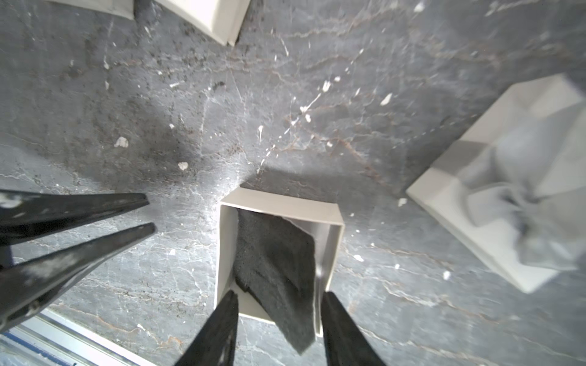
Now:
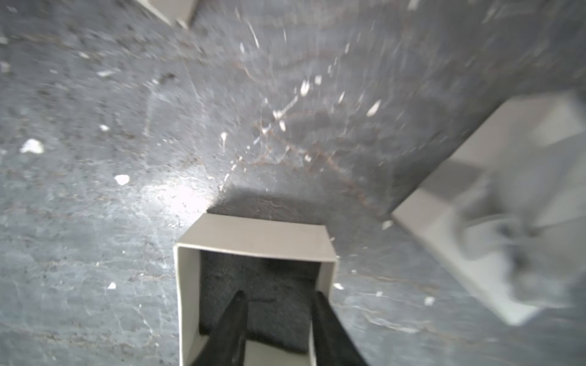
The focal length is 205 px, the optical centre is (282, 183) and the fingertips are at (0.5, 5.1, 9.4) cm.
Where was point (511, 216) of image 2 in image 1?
[513, 184]
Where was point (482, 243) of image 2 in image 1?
[485, 210]
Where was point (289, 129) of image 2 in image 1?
[314, 120]
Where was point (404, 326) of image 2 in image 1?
[422, 299]
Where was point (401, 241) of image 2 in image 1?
[416, 217]
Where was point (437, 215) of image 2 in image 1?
[442, 185]
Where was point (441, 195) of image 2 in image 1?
[448, 170]
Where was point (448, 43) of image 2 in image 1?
[454, 37]
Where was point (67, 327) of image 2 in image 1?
[138, 285]
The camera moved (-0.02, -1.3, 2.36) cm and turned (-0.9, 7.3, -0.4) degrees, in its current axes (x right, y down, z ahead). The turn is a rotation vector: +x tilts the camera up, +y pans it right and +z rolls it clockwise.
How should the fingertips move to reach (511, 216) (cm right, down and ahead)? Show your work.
Same point in image 1: (513, 184)
Lens distortion: small
Without the rotation = (513, 184) rotated by (0.9, -7.3, 0.4) degrees = (461, 182)
Parallax in x = 461 - 511 = -50 px
Pixels from centre = 461 - 282 = 179 px
Depth = (focal length * move right - pixels from centre * move ahead) / parallax = (205 * (-0.02) - 179 * 2.36) / (-50) = (-4.1 - 422.44) / (-50) = -426.54 / (-50) = 8.5 cm
Right of the camera = (x - centre x) * depth / focal length = (511 - 282) * 8.5 / 205 = 9.5 cm
Down from the camera = (y - centre y) * depth / focal length = (216 - 183) * 8.5 / 205 = 1.4 cm
From the fingertips = (right, down, depth) - fingertips = (9.5, 1.4, 8.5) - (0.5, 5.1, 9.4) = (9.0, -3.7, -0.9) cm
Would the fingertips close on that exact spot? no
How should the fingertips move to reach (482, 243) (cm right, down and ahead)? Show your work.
Same point in image 1: (485, 210)
Lens distortion: small
Without the rotation = (485, 210) rotated by (0.9, -7.3, 0.4) degrees = (438, 205)
Parallax in x = 438 - 482 = -44 px
Pixels from centre = 438 - 282 = 156 px
Depth = (focal length * move right - pixels from centre * move ahead) / parallax = (205 * (-0.02) - 156 * 2.36) / (-44) = (-4.1 - 368.16) / (-44) = -372.26 / (-44) = 8.5 cm
Right of the camera ~ 8.3 cm
Down from the camera ~ 2.3 cm
From the fingertips = (right, down, depth) - fingertips = (8.3, 2.3, 8.5) - (0.5, 5.1, 9.4) = (7.8, -2.8, -0.9) cm
Would the fingertips close on that exact spot? no
